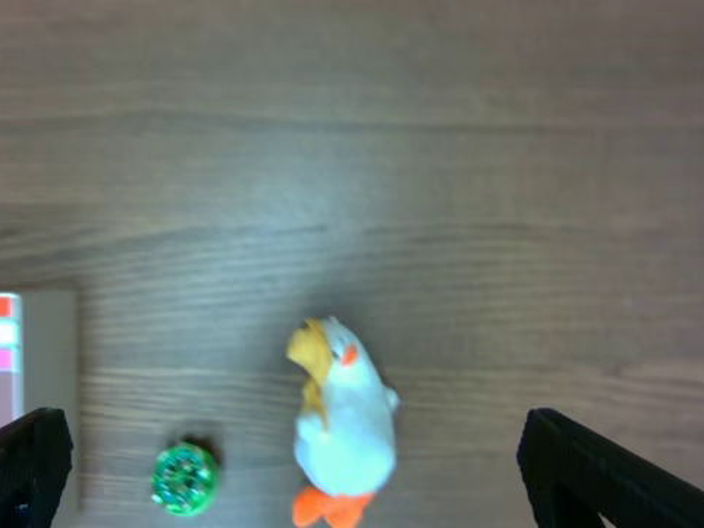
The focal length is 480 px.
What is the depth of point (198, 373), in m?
0.398
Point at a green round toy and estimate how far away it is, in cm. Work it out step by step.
Position in the image: (185, 477)
Opposite edges: (153, 479), (217, 479)
Size in pixels = 217 - 153 = 64 px
Actual size ~ 5.0 cm
Depth = focal length * actual size / size in pixels = 480 * 5.0 / 64 = 37.5 cm
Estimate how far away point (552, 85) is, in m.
0.401
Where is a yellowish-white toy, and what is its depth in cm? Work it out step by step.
Position in the image: (345, 439)
Opposite edges: (296, 423), (391, 420)
Size in pixels = sqrt((391 - 296)**2 + (423 - 420)**2) = 95 px
Actual size ~ 7.1 cm
Depth = focal length * actual size / size in pixels = 480 * 7.1 / 95 = 35.9 cm
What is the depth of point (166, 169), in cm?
40.3
